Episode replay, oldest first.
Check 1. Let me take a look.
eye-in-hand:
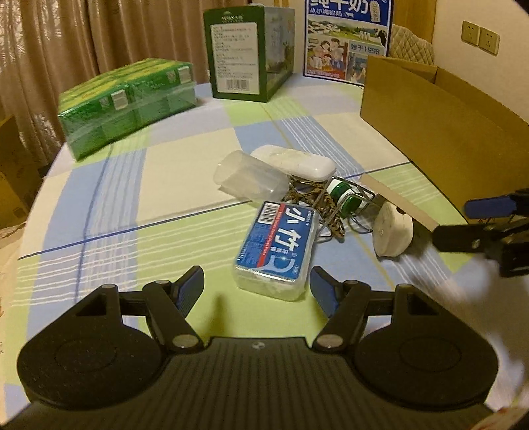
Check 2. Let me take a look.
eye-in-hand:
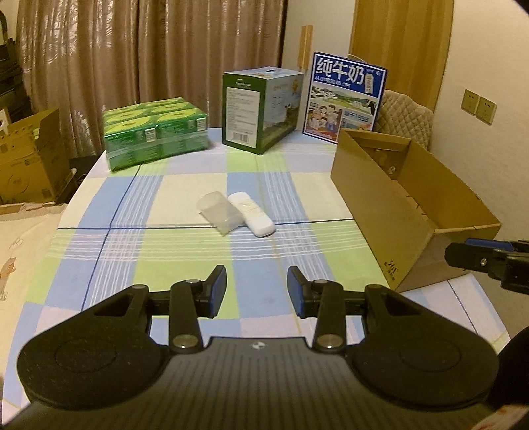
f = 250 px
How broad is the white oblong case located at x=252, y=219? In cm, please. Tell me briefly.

Measured across, the white oblong case located at x=252, y=219 comes to 3.8 centimetres.

